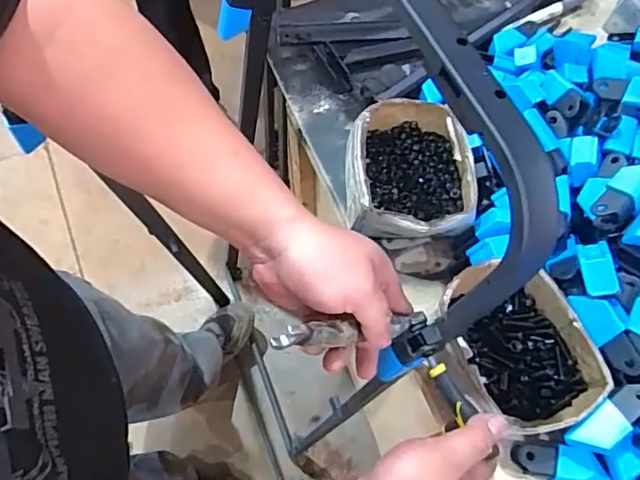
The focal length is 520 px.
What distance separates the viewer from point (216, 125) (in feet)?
1.138

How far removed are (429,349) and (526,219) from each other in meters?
0.161

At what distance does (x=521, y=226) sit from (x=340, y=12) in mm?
568

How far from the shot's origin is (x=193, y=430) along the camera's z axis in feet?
4.253

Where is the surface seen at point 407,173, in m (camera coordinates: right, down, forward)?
(0.110, -0.084, 0.663)

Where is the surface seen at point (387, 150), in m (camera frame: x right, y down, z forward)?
(0.086, -0.115, 0.668)

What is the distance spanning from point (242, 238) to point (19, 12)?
19.6cm

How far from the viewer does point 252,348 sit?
1.366m

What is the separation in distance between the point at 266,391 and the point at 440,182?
87.2 centimetres

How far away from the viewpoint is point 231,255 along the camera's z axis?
4.696 feet

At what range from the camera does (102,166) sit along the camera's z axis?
0.358 metres

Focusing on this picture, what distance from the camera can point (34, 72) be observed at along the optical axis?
0.313 meters

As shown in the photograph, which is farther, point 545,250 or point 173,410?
point 173,410

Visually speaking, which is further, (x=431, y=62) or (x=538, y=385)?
(x=538, y=385)

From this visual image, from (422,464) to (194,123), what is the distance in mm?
289

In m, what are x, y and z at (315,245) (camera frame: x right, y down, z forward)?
(-0.003, 0.003, 0.364)

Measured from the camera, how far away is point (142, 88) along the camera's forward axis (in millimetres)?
325

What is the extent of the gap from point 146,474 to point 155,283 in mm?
530

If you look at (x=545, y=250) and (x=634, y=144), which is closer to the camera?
(x=545, y=250)

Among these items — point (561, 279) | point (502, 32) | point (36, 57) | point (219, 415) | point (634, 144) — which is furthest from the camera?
point (219, 415)

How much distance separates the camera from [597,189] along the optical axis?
57.3 centimetres

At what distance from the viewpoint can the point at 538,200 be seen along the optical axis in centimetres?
34.8

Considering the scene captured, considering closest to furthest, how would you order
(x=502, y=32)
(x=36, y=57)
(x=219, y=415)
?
(x=36, y=57)
(x=502, y=32)
(x=219, y=415)
